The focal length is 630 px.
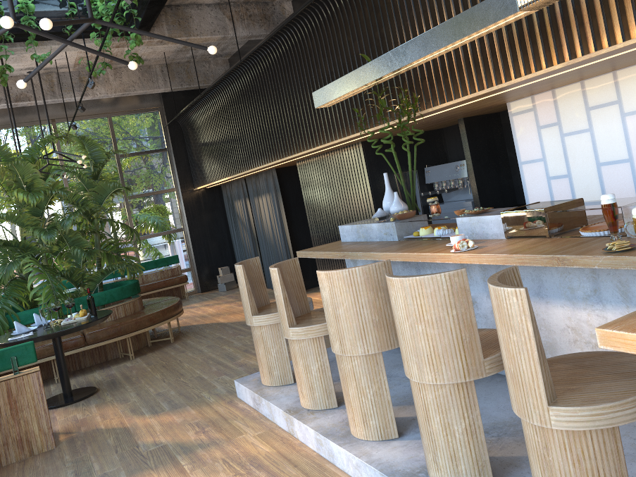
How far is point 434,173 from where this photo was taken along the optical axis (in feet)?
24.1

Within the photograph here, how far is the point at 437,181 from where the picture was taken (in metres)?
7.32

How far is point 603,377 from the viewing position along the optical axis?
7.24ft

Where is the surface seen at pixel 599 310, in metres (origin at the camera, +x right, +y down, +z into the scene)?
(1.48, 0.38, 3.22)

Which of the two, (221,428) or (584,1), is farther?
(221,428)

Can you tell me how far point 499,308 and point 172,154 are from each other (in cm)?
1123

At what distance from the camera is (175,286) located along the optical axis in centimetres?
1215

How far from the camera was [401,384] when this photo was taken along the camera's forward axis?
4366 millimetres

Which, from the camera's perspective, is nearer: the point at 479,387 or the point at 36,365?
the point at 479,387

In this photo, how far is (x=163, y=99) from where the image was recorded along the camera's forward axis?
1248 centimetres

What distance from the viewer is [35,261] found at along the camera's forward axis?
26.9 ft

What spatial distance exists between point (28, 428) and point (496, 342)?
3.88m

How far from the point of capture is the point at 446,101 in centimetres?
502

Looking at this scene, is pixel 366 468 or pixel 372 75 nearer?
pixel 366 468

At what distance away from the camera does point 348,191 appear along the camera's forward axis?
7.92 meters

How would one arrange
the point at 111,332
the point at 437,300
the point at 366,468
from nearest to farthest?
the point at 437,300
the point at 366,468
the point at 111,332

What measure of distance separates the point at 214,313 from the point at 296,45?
4601 mm

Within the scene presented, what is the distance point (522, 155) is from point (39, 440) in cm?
468

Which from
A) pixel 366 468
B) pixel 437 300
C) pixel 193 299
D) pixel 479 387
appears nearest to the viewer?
pixel 437 300

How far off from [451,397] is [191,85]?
10.4m

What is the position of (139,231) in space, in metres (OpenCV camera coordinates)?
(-3.45, -0.16, 12.53)

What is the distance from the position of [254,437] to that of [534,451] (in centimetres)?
257

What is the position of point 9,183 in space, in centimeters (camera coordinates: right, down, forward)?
(-393, -72, 836)
